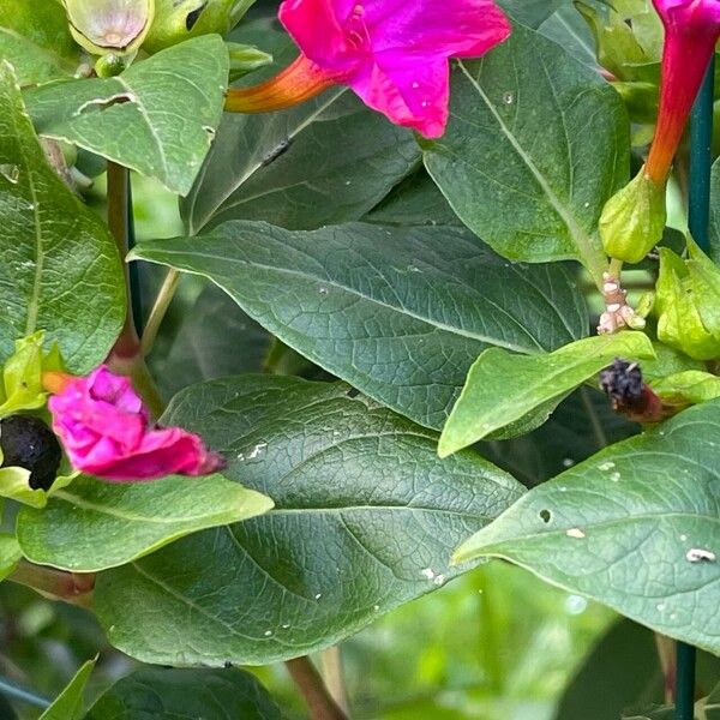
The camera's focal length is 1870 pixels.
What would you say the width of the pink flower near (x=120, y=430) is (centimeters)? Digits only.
1.2
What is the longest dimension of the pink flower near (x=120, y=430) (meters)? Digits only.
0.026
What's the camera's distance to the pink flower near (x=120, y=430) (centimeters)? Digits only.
25.8
